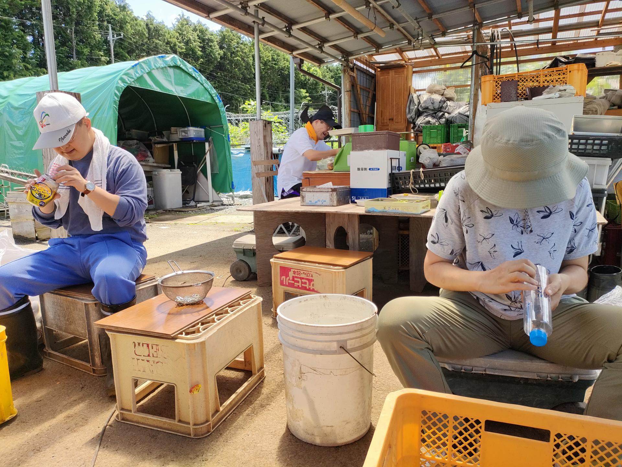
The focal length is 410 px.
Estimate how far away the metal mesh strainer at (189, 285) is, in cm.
218.0
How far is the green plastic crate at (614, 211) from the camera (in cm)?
430.9
